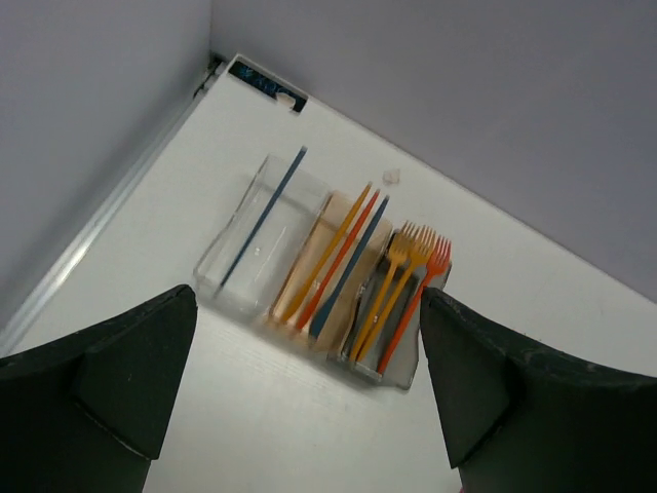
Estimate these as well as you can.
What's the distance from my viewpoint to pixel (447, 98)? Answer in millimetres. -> 482 millimetres
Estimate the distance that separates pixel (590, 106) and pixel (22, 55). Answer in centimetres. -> 51.1 centimetres
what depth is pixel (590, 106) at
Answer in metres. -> 0.421 metres
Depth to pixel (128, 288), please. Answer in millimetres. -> 415 millimetres
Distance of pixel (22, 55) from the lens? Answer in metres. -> 0.269 metres
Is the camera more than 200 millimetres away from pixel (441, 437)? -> yep
